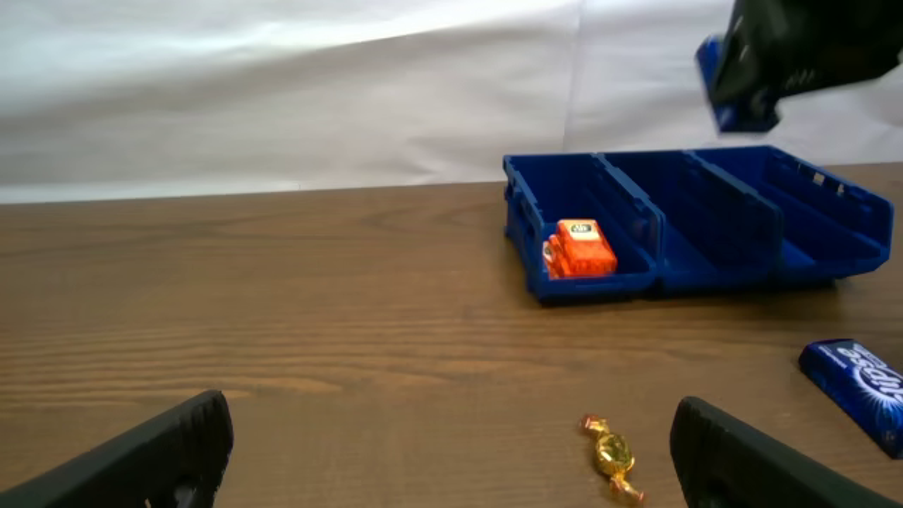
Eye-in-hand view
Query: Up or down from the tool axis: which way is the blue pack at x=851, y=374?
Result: down
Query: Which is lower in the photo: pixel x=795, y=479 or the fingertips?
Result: pixel x=795, y=479
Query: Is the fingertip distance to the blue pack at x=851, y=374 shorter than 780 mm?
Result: yes
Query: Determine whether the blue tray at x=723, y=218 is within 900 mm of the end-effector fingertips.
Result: yes
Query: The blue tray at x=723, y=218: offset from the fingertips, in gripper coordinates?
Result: 236 mm right, then 81 mm down, then 332 mm forward
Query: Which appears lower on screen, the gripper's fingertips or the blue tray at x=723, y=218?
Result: the gripper's fingertips
